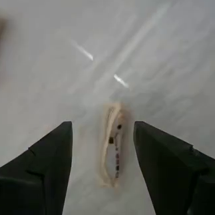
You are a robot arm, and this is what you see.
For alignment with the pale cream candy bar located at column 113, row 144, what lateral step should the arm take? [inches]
right: 0.7
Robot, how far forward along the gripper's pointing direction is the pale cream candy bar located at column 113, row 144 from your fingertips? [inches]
3.1
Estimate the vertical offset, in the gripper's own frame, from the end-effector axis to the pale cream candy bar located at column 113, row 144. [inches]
down: 2.2
